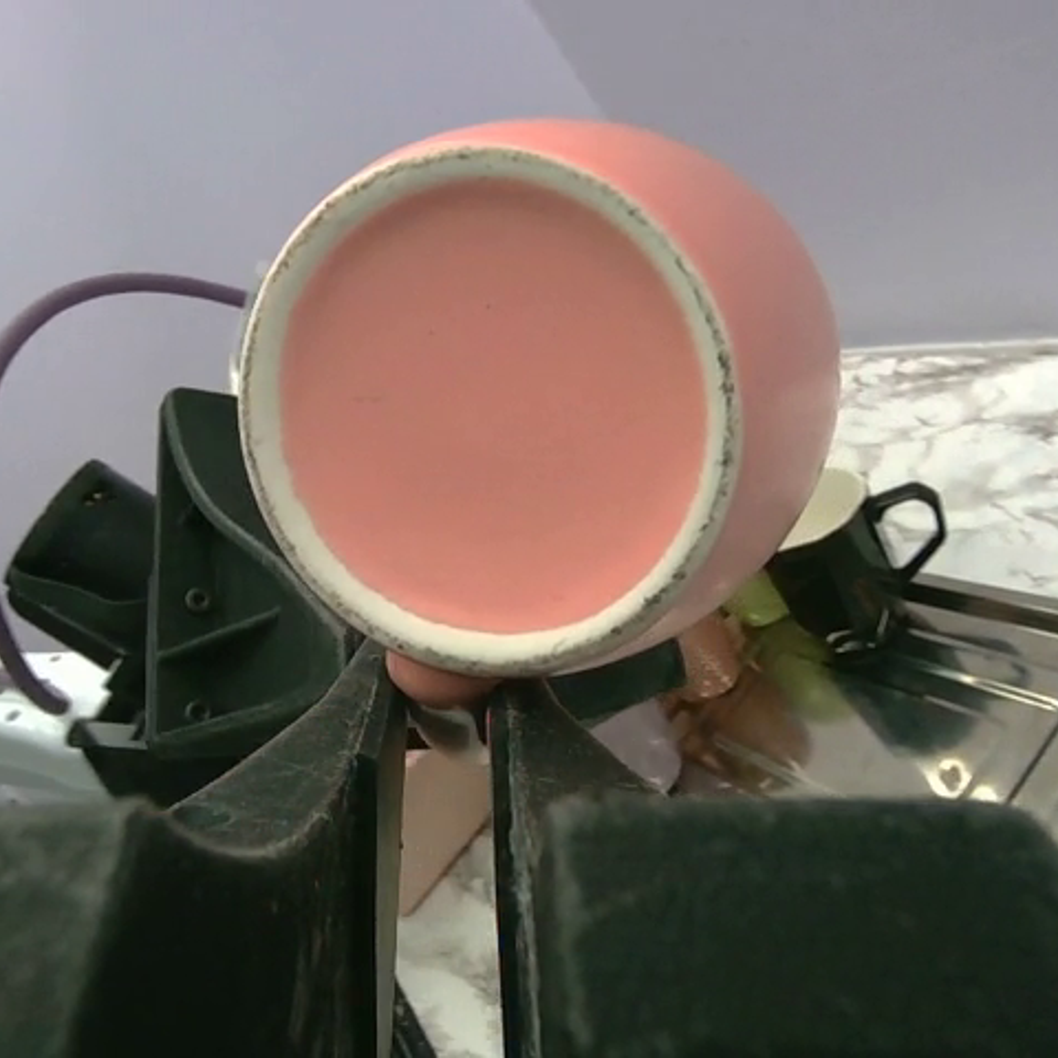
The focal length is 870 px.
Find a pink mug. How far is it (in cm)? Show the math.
Pixel: (538, 369)
Opposite edges: (513, 123), (568, 671)
Size in pixels = sqrt((568 - 513)**2 + (671 - 123)**2) = 551 px
Actual size ~ 5.9 cm
Depth = focal length * actual size / size in pixels = 870 * 5.9 / 551 = 9.3 cm
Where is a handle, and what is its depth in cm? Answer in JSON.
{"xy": [907, 494], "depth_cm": 54.0}
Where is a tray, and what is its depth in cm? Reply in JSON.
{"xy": [1043, 706], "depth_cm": 48.5}
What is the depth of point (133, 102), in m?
0.692
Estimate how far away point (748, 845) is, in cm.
3.3
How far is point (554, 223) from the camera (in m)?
0.085
